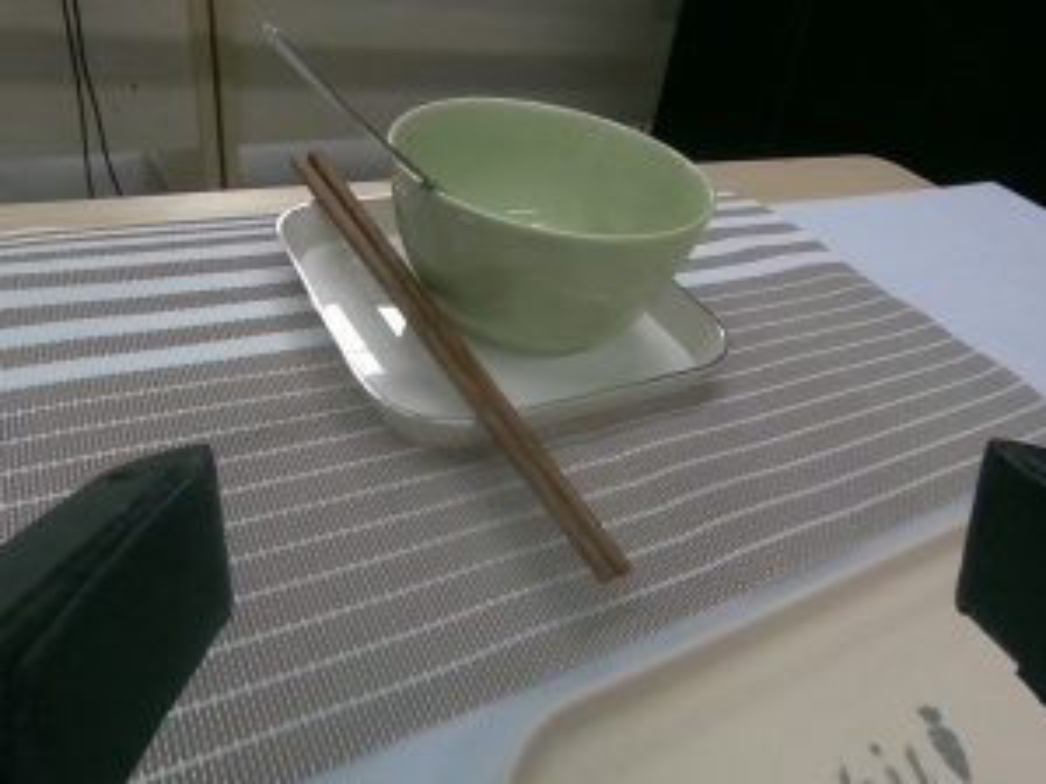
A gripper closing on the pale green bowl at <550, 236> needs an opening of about 9.9 cm.
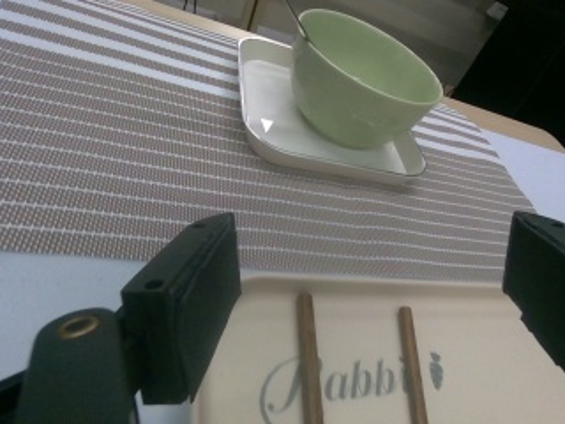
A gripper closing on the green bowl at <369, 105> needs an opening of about 10.0 cm.
